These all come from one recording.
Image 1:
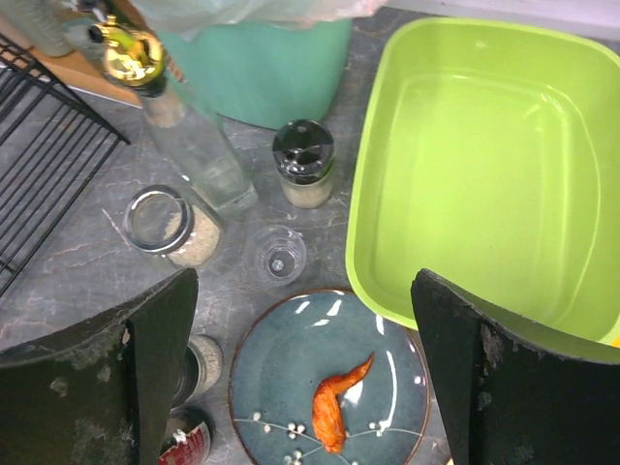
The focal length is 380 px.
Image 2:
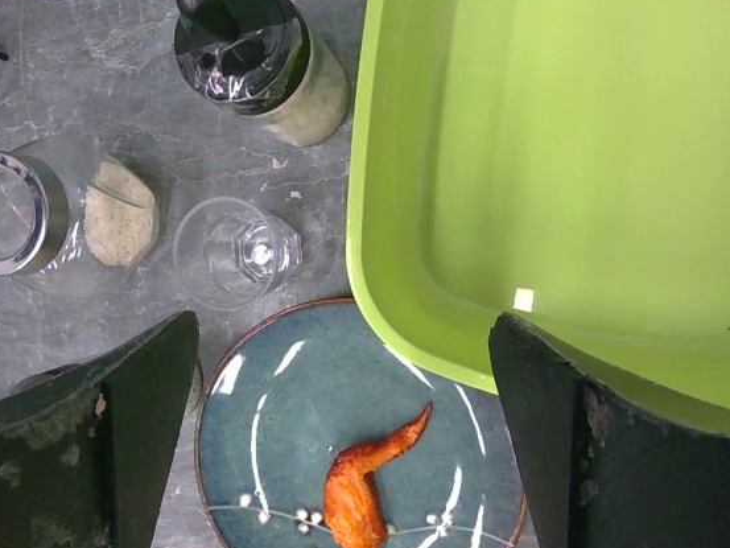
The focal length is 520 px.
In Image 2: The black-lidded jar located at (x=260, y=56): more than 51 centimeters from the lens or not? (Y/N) N
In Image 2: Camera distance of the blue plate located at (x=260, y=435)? Around 35.0 centimeters.
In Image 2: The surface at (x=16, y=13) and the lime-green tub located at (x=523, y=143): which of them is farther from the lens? The surface at (x=16, y=13), by depth.
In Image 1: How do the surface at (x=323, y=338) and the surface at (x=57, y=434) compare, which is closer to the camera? The surface at (x=57, y=434) is nearer.
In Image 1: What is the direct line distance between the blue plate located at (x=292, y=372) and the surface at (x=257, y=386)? roughly 4.1 centimeters
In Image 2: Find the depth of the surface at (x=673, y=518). Approximately 7.0 centimeters.
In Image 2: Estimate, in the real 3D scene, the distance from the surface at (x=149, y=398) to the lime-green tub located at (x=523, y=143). Just about 27.0 centimeters.
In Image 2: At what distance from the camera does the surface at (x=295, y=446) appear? It's 34.9 centimeters away.
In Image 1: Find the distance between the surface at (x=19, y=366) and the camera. Approximately 6.1 centimeters.
